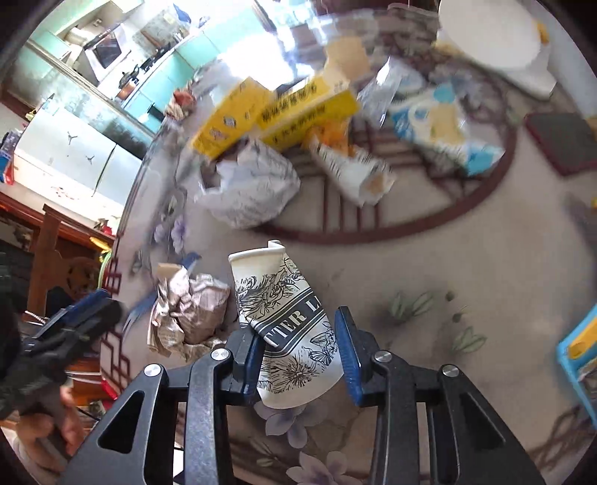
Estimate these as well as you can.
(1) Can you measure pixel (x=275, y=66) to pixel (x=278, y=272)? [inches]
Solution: It's about 16.4 inches.
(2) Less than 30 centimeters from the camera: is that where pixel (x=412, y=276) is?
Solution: yes
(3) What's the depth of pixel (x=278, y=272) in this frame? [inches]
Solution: 4.7 inches.
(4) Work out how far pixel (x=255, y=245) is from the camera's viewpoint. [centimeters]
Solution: The camera is 21.8 centimeters from pixel (x=255, y=245).
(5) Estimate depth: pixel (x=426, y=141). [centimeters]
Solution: Approximately 17.6 centimeters.
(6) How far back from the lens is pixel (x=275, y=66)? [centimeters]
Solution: I'd say 32.8 centimeters.
